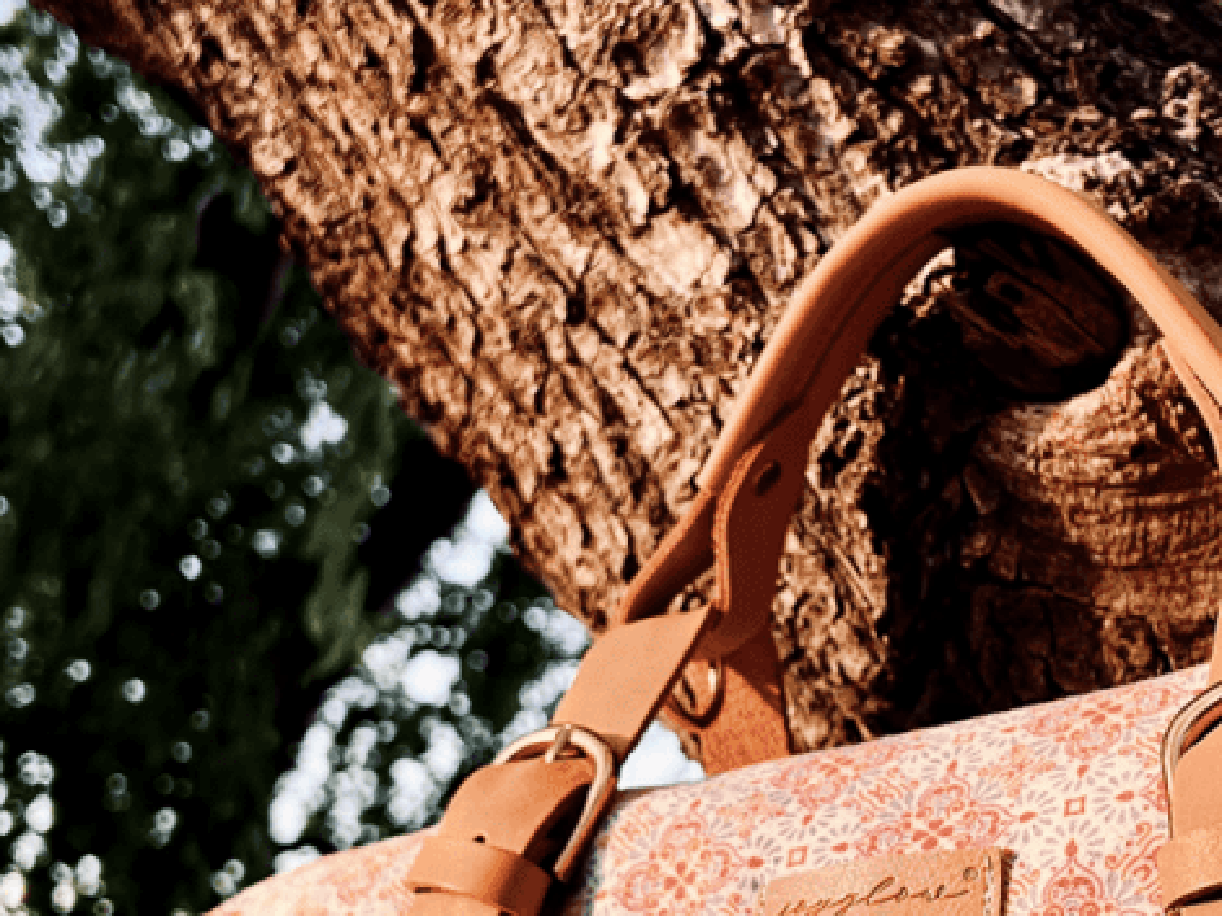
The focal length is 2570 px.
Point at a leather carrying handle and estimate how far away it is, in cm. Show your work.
Pixel: (844, 336)
Edge pixels: (626, 590), (1205, 310)
Apparent size = sqrt((1205 - 626)^2 + (590 - 310)^2) = 643 px
Physical size ≈ 17.6 cm
Depth = focal length * physical size / apparent size = 2570 * 17.6 / 643 = 70.3 cm
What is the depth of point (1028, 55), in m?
0.748
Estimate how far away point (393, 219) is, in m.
0.845
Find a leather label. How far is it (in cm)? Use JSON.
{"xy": [888, 899], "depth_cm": 58.8}
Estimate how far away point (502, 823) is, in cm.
67.2
